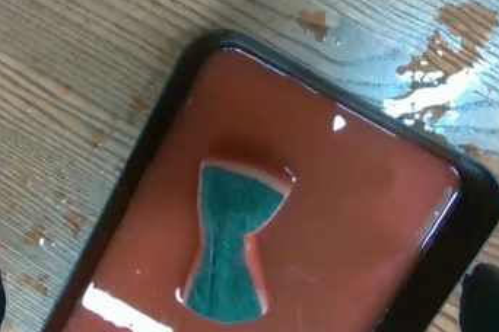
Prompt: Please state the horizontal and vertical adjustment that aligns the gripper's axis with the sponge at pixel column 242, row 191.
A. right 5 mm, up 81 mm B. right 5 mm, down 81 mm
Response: B. right 5 mm, down 81 mm

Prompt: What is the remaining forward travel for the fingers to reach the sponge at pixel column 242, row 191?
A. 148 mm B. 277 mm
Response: A. 148 mm

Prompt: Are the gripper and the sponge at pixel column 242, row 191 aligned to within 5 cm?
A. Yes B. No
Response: B. No

